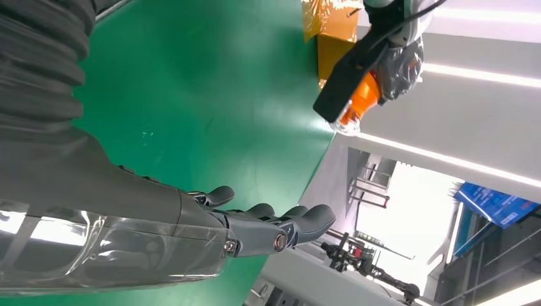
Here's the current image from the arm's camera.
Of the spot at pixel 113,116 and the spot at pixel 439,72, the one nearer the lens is the spot at pixel 113,116.
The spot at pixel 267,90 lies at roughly 0.54 m from the camera.
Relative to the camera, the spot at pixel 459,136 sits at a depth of 1.25 m.
